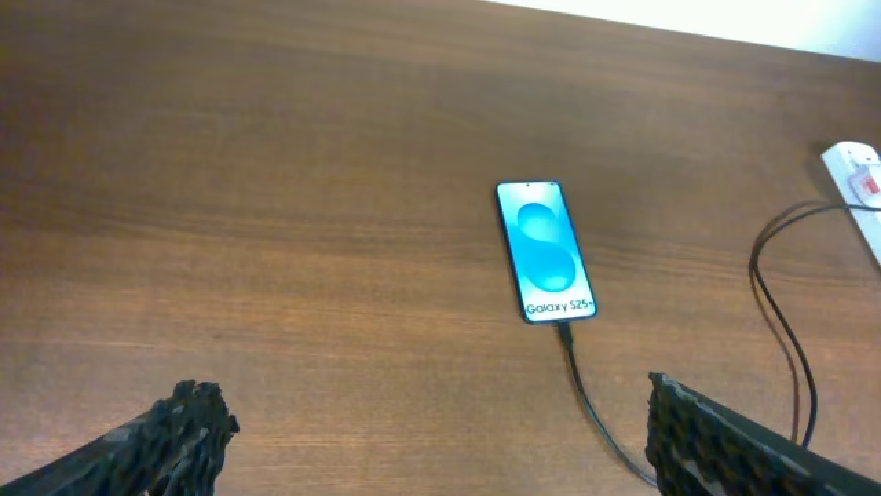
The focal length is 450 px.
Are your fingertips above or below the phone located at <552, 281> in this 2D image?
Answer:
In the 2D image, the fingertips are below the phone located at <552, 281>.
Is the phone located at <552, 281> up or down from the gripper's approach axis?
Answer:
Move the gripper down.
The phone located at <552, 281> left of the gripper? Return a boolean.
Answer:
false
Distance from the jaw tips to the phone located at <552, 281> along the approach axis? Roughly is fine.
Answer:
That'd be 0.31 m.
